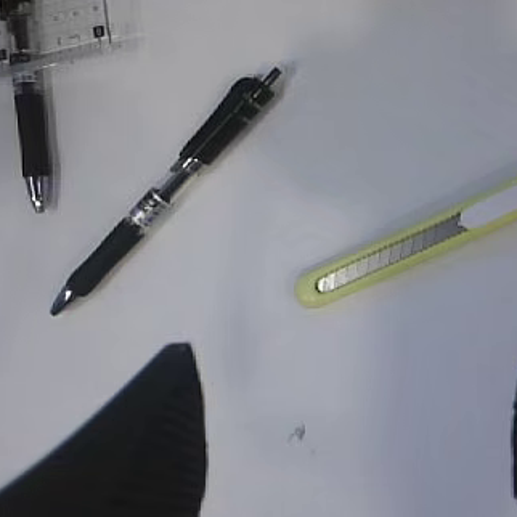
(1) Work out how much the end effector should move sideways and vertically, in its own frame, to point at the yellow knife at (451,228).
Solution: right: 4.1 centimeters; down: 6.4 centimeters
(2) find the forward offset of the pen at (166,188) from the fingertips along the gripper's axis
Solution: 21.2 centimeters
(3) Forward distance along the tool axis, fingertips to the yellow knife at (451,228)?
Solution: 17.2 centimeters
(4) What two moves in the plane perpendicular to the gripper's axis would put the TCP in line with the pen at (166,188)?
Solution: left: 7.6 centimeters; down: 6.4 centimeters
